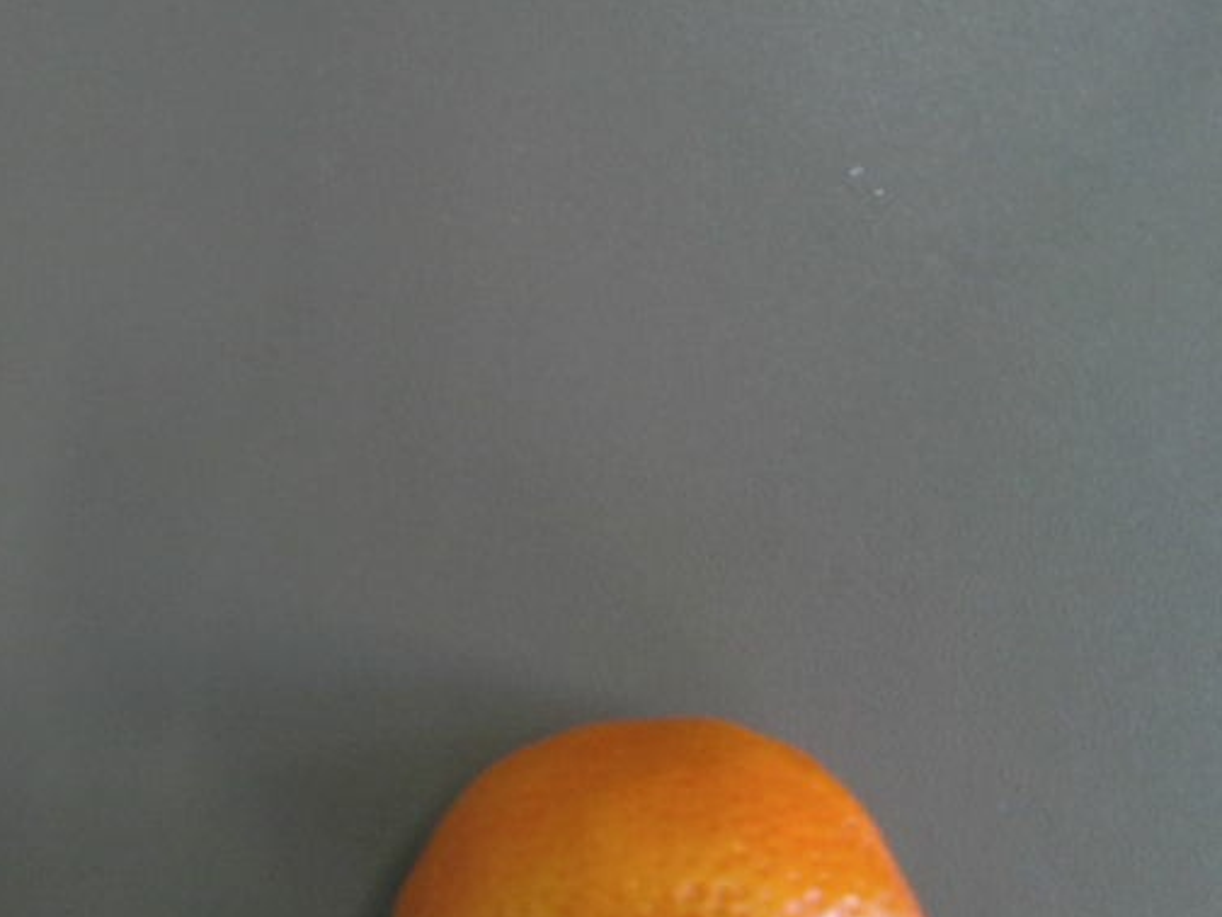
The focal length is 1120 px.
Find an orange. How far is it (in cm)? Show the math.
Pixel: (631, 850)
Edge pixels: (425, 850), (886, 850)
Apparent size = 886 − 425 = 461 px
Physical size ≈ 6.0 cm
Depth = focal length × physical size / apparent size = 1120 × 6.0 / 461 = 14.6 cm
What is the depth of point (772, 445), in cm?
18.2
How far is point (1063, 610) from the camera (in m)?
0.179
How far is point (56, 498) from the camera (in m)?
0.185
